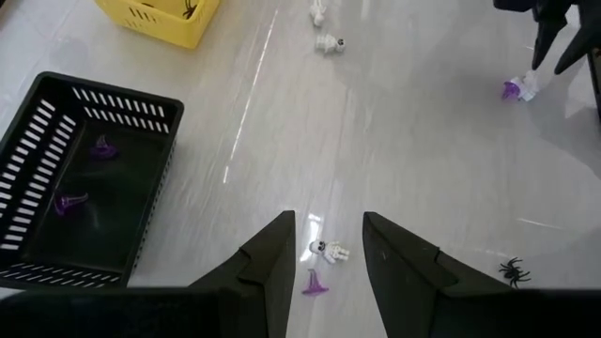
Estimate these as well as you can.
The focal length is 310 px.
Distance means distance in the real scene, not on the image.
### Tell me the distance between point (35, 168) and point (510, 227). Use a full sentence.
The actual distance between point (35, 168) and point (510, 227) is close to 45.3 cm.

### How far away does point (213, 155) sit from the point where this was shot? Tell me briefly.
In camera coordinates, point (213, 155) has a depth of 29.6 cm.

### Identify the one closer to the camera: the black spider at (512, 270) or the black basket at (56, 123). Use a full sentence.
Measured from the camera, the closer of the black spider at (512, 270) and the black basket at (56, 123) is the black basket.

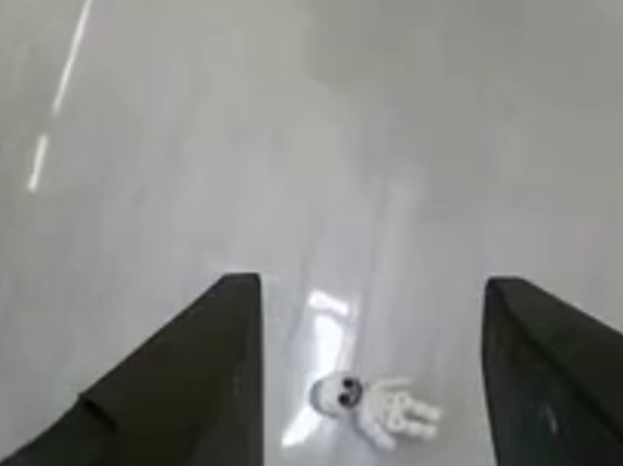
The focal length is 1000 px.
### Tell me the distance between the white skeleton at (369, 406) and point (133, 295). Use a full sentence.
The actual distance between the white skeleton at (369, 406) and point (133, 295) is close to 7.4 cm.

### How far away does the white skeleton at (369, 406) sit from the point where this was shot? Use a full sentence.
In camera coordinates, the white skeleton at (369, 406) has a depth of 28.7 cm.

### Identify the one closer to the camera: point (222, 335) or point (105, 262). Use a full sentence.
Measured from the camera, the closer of point (222, 335) and point (105, 262) is point (222, 335).

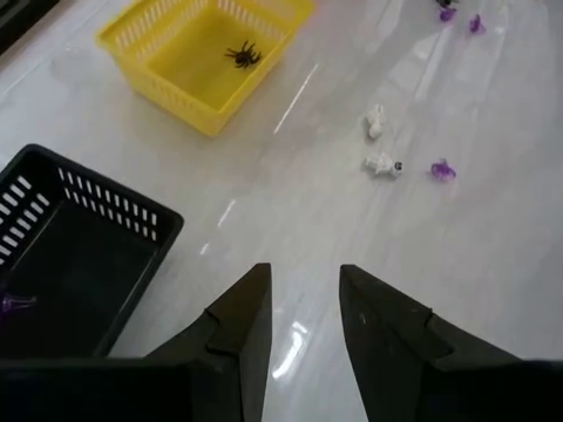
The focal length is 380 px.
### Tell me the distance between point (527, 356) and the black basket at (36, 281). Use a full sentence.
The actual distance between point (527, 356) and the black basket at (36, 281) is close to 37.9 cm.

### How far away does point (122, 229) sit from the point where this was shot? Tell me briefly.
In camera coordinates, point (122, 229) has a depth of 27.4 cm.

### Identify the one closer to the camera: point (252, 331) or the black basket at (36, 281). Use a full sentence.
Measured from the camera, the closer of point (252, 331) and the black basket at (36, 281) is point (252, 331).

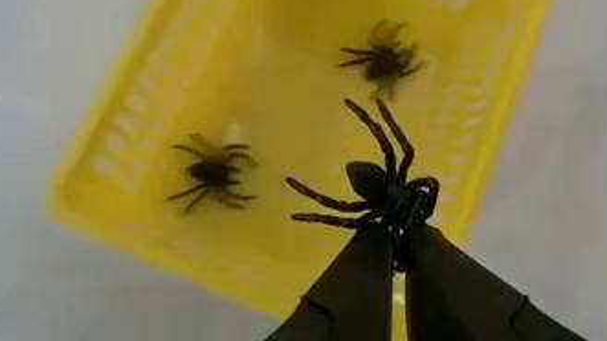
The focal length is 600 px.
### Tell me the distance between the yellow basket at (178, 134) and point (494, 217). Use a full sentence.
The actual distance between the yellow basket at (178, 134) and point (494, 217) is close to 12.8 cm.

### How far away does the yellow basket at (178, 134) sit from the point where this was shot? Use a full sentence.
In camera coordinates, the yellow basket at (178, 134) has a depth of 22.2 cm.

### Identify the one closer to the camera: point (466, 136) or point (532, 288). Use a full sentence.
Measured from the camera, the closer of point (466, 136) and point (532, 288) is point (466, 136).

